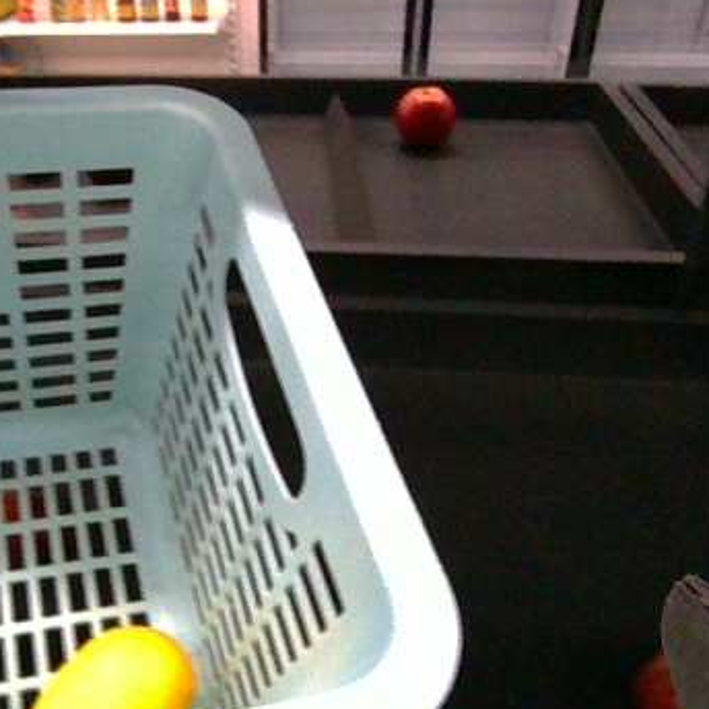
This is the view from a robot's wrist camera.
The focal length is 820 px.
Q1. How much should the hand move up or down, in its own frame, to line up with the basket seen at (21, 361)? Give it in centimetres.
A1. Move the gripper 11.7 centimetres down.

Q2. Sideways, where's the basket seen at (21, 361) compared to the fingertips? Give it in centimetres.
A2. Probably 13.1 centimetres left.

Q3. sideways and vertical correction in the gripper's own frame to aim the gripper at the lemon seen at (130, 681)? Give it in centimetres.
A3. It's 5.9 centimetres left and 18.5 centimetres down.

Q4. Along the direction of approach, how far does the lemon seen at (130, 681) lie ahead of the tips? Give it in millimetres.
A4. Looks like 154 millimetres.

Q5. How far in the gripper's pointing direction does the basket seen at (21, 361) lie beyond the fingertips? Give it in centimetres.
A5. 30.5 centimetres more.

